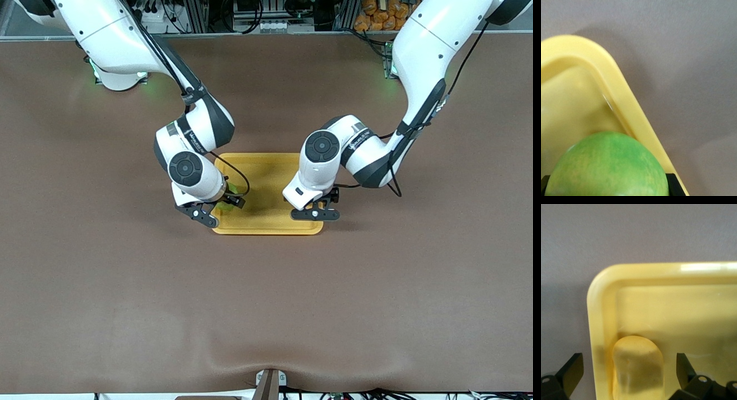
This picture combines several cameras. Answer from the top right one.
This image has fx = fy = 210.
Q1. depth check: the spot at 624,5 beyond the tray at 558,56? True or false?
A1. true

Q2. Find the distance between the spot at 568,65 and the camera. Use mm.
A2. around 153 millimetres

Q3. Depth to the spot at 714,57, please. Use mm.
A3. around 175 millimetres

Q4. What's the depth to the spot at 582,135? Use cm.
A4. around 18.0 centimetres

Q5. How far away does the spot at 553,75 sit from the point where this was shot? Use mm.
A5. around 159 millimetres

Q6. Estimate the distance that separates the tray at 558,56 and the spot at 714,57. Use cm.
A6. around 12.3 centimetres

